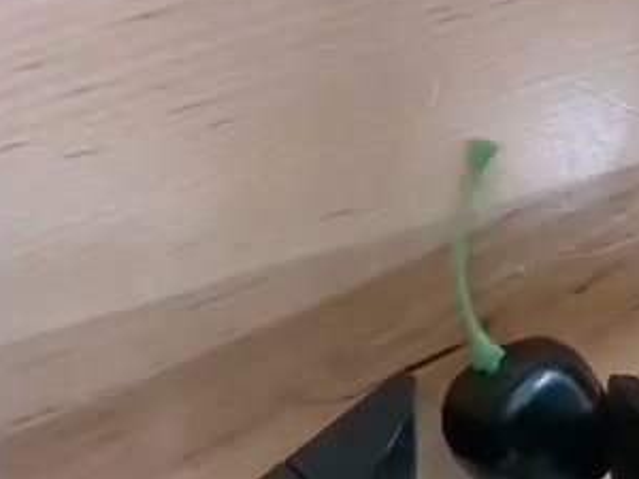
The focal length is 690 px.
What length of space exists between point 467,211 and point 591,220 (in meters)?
0.02

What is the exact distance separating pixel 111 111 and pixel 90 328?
0.03 m

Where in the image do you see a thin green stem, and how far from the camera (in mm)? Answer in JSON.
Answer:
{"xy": [465, 265], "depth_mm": 107}

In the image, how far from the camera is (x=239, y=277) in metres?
0.11

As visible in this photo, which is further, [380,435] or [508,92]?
[508,92]

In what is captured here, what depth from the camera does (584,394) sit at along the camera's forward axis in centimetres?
9.7

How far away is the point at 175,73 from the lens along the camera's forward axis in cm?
10.4

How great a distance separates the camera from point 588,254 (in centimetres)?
10.7

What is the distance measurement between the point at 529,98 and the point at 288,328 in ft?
0.17

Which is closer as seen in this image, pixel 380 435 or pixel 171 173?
pixel 380 435

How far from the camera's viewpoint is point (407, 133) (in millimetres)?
105

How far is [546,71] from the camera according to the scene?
10.3 cm

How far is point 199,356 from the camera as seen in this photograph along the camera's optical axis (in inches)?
4.30

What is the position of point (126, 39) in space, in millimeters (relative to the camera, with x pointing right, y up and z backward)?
(-25, 27, -104)

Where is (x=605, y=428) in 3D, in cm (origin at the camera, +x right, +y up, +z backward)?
(4.2, -2.8, -9.6)

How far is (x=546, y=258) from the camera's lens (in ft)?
0.35
